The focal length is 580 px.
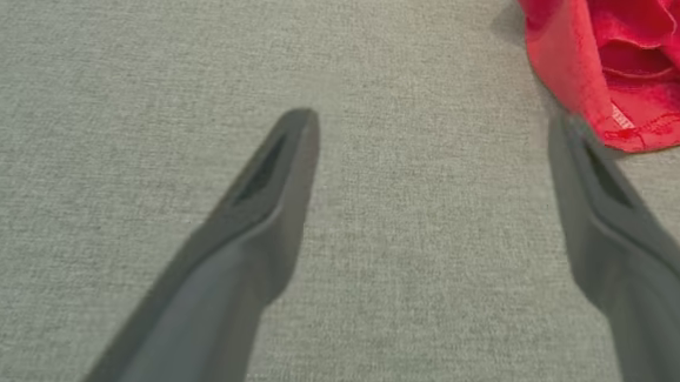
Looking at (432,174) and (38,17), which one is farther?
(38,17)

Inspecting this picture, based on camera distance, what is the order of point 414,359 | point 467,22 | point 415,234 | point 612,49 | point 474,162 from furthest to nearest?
1. point 467,22
2. point 612,49
3. point 474,162
4. point 415,234
5. point 414,359

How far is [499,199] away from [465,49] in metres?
0.098

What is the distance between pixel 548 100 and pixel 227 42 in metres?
0.160

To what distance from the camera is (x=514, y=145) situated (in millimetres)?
250

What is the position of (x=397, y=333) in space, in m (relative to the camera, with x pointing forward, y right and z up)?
(0.198, 0.020, -0.047)

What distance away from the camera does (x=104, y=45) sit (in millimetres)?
275

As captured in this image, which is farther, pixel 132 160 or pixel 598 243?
pixel 132 160

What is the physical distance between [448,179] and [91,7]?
0.655 feet

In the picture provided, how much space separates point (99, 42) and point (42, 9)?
0.042 m

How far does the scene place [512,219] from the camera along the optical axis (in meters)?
0.225

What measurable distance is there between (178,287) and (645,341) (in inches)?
2.22

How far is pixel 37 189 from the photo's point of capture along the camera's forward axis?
0.225m

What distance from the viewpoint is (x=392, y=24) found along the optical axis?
0.301m

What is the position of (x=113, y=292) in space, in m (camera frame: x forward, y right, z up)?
(0.203, -0.072, -0.032)

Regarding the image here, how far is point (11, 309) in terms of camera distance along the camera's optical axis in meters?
0.198

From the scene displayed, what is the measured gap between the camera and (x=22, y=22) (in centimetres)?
28.2

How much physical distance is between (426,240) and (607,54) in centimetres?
14.3

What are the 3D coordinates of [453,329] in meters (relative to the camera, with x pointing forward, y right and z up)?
(0.200, 0.039, -0.047)

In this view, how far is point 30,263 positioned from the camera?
208 mm

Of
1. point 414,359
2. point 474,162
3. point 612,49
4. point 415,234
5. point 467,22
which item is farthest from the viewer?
point 467,22

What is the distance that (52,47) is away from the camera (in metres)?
0.272

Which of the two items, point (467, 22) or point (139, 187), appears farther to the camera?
point (467, 22)
